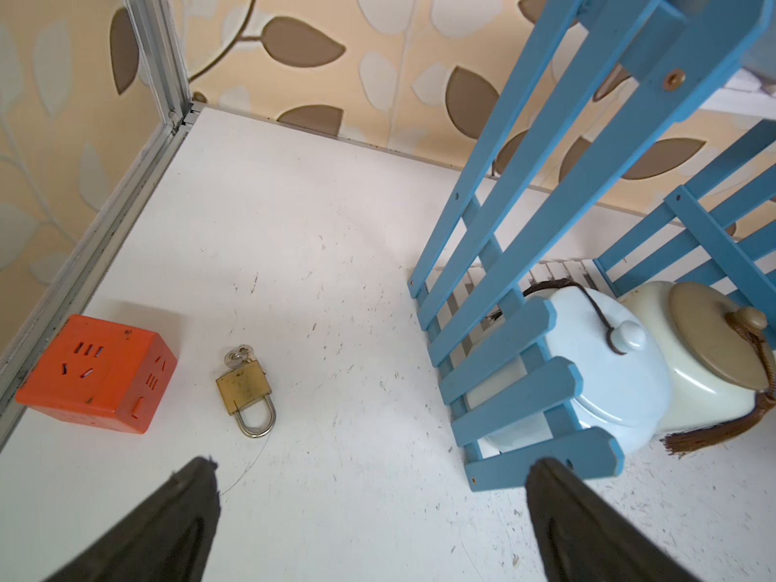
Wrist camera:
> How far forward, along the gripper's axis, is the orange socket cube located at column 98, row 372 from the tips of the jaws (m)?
0.106 m
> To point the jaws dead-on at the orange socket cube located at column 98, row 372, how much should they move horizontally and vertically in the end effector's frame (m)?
left: 0.184 m, then down: 0.055 m
